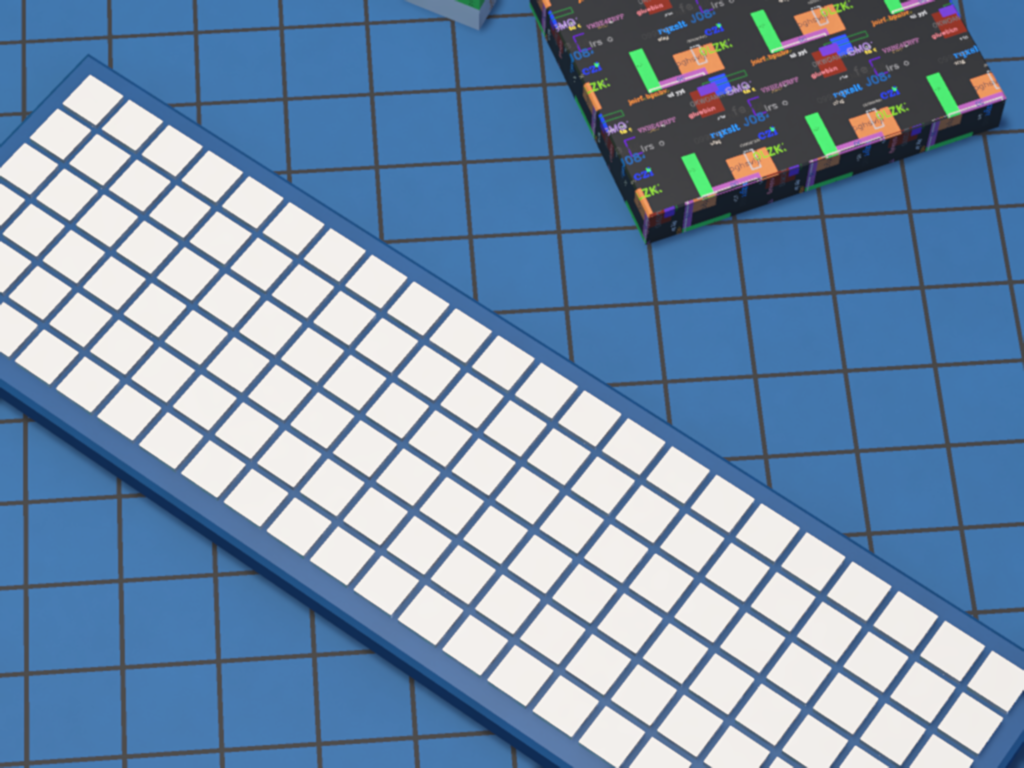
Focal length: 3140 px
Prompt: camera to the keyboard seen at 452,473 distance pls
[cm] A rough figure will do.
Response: ~111 centimetres

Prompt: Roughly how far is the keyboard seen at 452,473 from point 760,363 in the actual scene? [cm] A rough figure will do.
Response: ~13 centimetres

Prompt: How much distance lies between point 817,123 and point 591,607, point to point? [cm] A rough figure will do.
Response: ~22 centimetres

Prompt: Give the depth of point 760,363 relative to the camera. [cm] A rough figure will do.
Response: ~115 centimetres

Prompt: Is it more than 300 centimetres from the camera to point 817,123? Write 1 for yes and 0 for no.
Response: 0

